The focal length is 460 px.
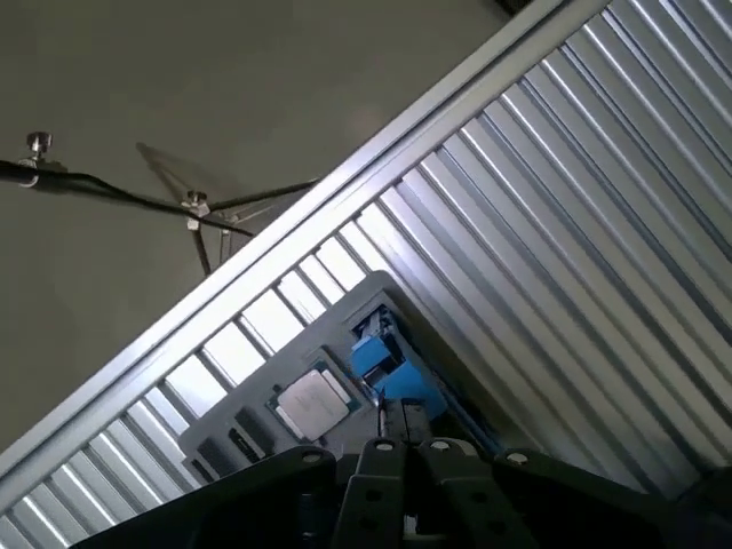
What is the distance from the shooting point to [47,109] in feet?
3.622

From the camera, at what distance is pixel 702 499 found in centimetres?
33.5

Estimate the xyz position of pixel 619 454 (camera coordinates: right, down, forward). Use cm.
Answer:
(19.5, 13.3, 34.4)

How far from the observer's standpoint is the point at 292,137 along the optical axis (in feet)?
3.549

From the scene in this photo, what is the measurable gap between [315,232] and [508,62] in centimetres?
19.6

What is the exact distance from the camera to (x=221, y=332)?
0.346 metres

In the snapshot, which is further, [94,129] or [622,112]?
[94,129]

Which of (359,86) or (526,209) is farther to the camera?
(359,86)

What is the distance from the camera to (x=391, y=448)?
0.400 feet

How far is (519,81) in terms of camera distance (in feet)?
1.128

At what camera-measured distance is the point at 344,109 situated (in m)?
1.078

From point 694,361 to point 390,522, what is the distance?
360mm

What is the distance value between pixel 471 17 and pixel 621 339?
3.276ft

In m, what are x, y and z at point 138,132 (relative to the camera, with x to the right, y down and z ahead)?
(-0.552, -0.363, 1.094)

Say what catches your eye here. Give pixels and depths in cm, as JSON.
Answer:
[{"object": "blue rail", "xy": [386, 364], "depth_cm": 19.9}]

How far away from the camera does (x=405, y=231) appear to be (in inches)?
13.54

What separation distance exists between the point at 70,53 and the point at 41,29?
0.092m
